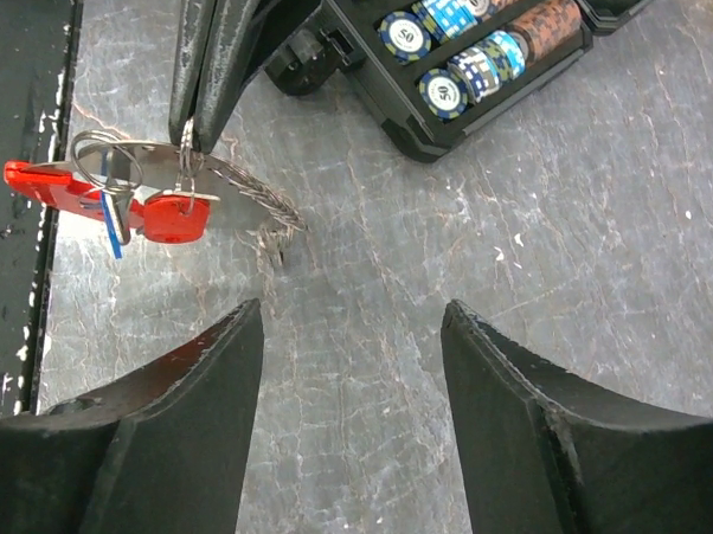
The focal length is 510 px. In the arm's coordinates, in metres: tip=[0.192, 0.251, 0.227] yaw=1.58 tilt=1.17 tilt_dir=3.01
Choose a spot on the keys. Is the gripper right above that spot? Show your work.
Keys: pixel (167, 218)
Where the gripper would land: (256, 353)
Gap right in the image ≈ -0.056 m
Gap up in the image ≈ 0.036 m
Image right, in the arm's axes = (cos(yaw), sin(yaw)) = (cos(1.58), sin(1.58)) = (-0.009, 1.000)
Image up, in the arm's axes = (-sin(yaw), cos(yaw)) = (-1.000, -0.009)
Move = gap right × image right + gap up × image up = -0.056 × (-0.009, 1.000) + 0.036 × (-1.000, -0.009) = (-0.035, -0.056) m
New position = tip + move = (0.192, 0.251) + (-0.035, -0.056) = (0.157, 0.195) m
Distance to move = √((-0.035)² + (-0.056)²) = 0.066 m
Lined up (within 0.02 m)? 0.066 ≥ 0.02, so no
